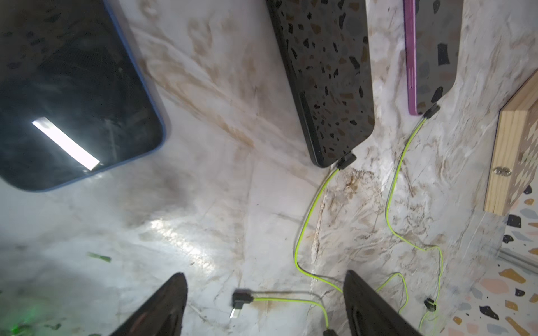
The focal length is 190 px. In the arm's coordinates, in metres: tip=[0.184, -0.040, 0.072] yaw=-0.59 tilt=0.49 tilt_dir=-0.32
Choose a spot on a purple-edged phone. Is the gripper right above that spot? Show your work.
Purple-edged phone: pixel (432, 16)
Where the gripper would land: (229, 219)
Offset right in the picture ≈ 0.190 m
Offset up in the picture ≈ 0.146 m
Picture right, in the arm's axes = (cos(yaw), sin(yaw)) = (cos(-0.59), sin(-0.59)) = (0.831, -0.556)
Picture up, in the arm's axes = (-sin(yaw), cos(yaw)) = (0.556, 0.831)
Move = offset right × picture right + offset up × picture up = 0.190 × (0.831, -0.556) + 0.146 × (0.556, 0.831) = (0.239, 0.016) m
Goal = tip + move = (0.184, -0.040) + (0.239, 0.016) = (0.423, -0.024) m
Distance to move = √(0.239² + 0.016²) = 0.240 m
Lined up (within 0.02 m)? 0.240 ≥ 0.02, so no
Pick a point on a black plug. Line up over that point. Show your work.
Black plug: pixel (241, 296)
Where the gripper would land: (229, 219)
Offset right in the picture ≈ 0.005 m
Offset up in the picture ≈ -0.078 m
Picture right, in the arm's axes = (cos(yaw), sin(yaw)) = (cos(-0.59), sin(-0.59)) = (0.831, -0.556)
Picture up, in the arm's axes = (-sin(yaw), cos(yaw)) = (0.556, 0.831)
Move = offset right × picture right + offset up × picture up = 0.005 × (0.831, -0.556) + (-0.078) × (0.556, 0.831) = (-0.039, -0.068) m
Goal = tip + move = (0.184, -0.040) + (-0.039, -0.068) = (0.145, -0.108) m
Distance to move = √((-0.039)² + (-0.068)²) = 0.078 m
Lined up before the move (within 0.02 m)? 0.078 ≥ 0.02, so no
